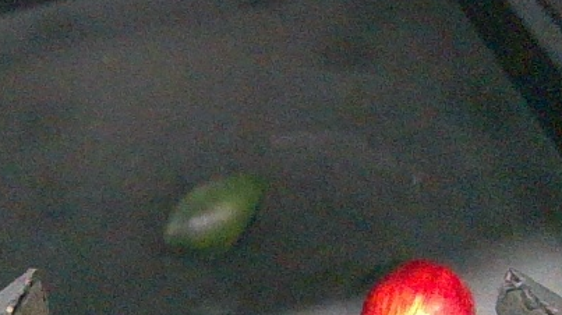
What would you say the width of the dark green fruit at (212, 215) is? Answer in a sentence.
A gripper closing on the dark green fruit at (212, 215) needs an opening of about 6.0 centimeters.
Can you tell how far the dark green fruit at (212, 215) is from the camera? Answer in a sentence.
The dark green fruit at (212, 215) is at a depth of 46.3 centimeters.
